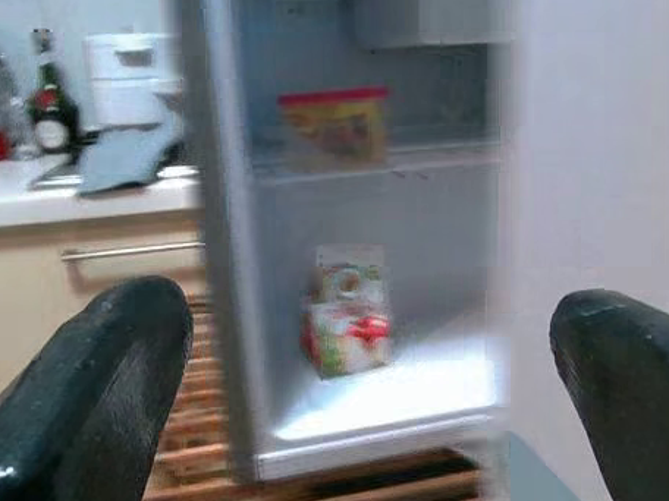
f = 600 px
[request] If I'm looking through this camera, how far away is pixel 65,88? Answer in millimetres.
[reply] 1192 millimetres.
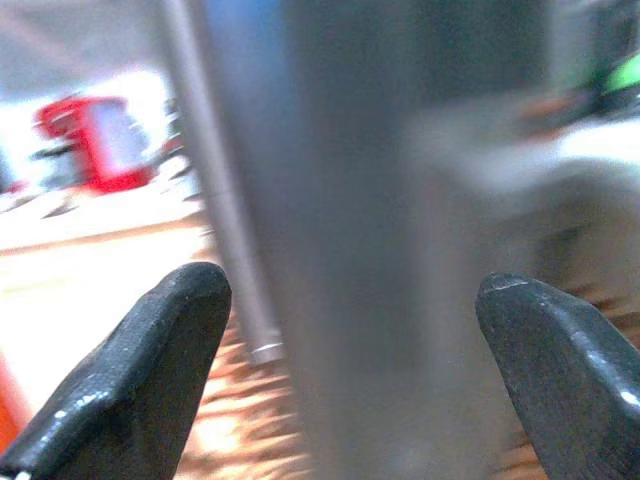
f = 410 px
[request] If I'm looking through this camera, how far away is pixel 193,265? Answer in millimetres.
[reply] 93 millimetres.
